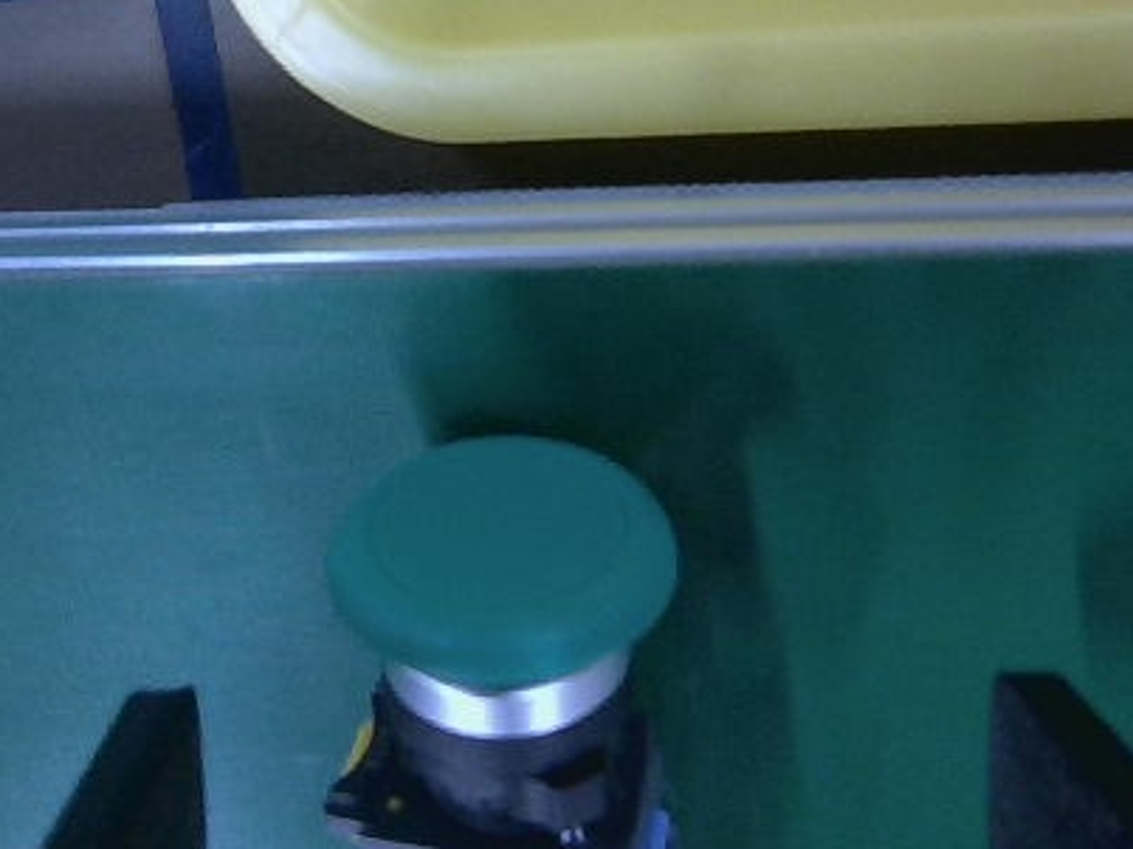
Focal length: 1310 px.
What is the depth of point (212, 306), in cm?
16.3
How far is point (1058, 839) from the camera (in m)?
0.128
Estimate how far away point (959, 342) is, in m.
0.143
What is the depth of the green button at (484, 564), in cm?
14.8
